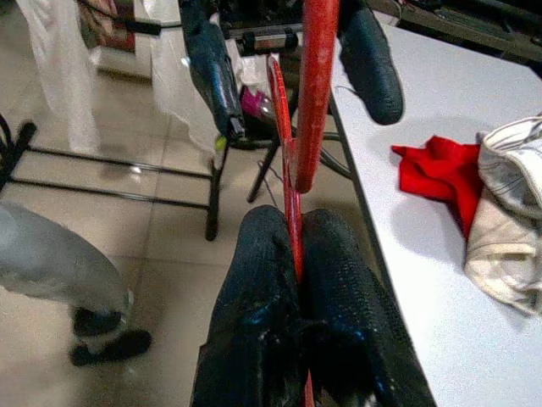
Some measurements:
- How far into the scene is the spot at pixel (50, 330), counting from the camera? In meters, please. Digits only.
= 0.843
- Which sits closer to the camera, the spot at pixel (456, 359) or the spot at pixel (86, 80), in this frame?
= spot at pixel (456, 359)
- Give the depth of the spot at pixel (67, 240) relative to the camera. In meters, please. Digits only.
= 0.463
